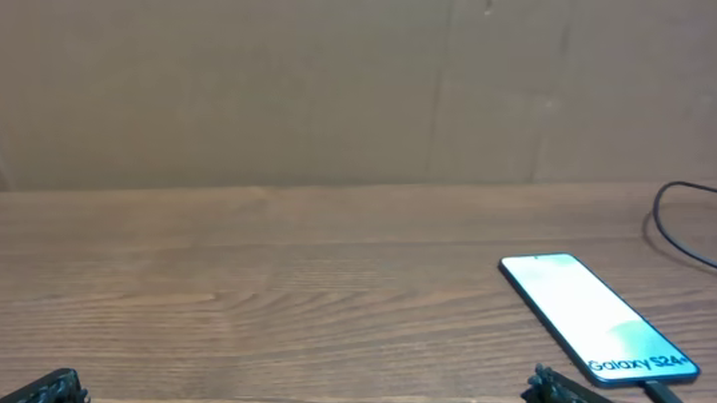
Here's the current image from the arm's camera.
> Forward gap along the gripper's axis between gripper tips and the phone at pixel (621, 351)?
Looks like 17.8 centimeters.
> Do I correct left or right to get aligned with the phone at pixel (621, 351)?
Right.
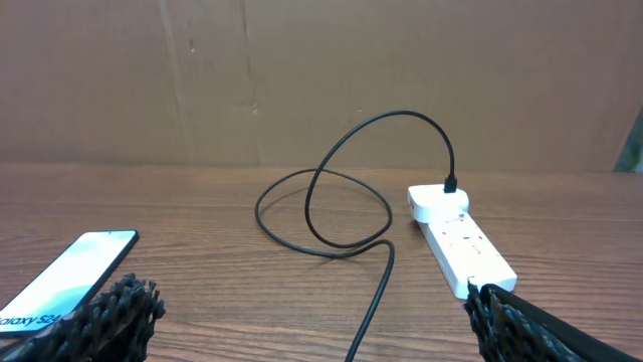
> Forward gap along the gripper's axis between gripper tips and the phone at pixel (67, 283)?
Looks like 19.6 centimeters.
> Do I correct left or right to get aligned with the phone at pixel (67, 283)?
Left.
